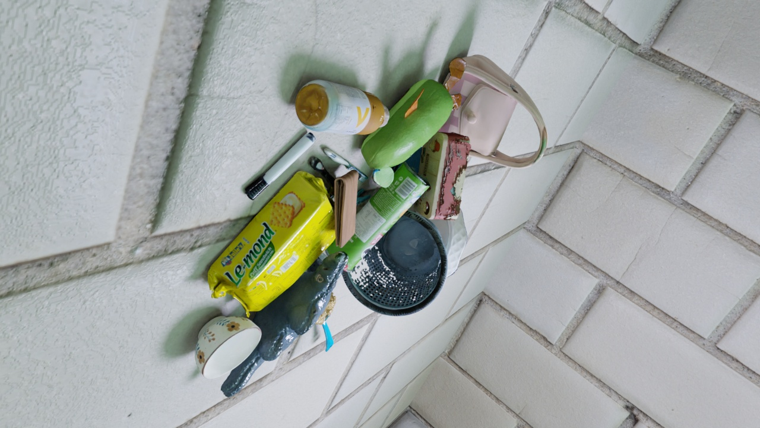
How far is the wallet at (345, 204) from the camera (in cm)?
90.7
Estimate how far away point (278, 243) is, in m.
0.84
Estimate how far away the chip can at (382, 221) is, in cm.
105.1
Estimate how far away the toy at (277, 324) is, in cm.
97.4
